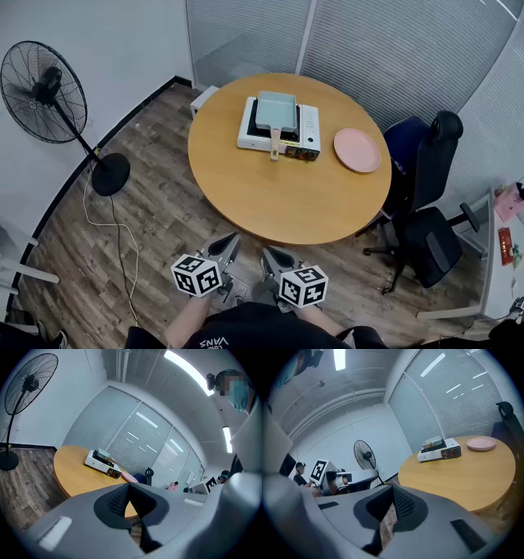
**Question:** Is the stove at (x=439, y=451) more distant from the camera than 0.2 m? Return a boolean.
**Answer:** true

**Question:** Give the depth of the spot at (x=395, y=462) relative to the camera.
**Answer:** I'd say 1.97 m.

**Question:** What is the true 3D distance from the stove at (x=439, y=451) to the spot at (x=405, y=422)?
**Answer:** It's about 1.54 m.

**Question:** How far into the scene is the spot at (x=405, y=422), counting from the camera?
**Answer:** The spot at (x=405, y=422) sits about 1.65 m away.

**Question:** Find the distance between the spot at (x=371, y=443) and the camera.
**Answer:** Roughly 1.78 m.

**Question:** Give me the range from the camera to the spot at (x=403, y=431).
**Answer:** 1.88 m from the camera.

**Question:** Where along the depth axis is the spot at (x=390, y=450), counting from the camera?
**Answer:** Around 1.92 m.

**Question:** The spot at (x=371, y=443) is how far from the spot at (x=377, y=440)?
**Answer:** It comes to 0.23 m.

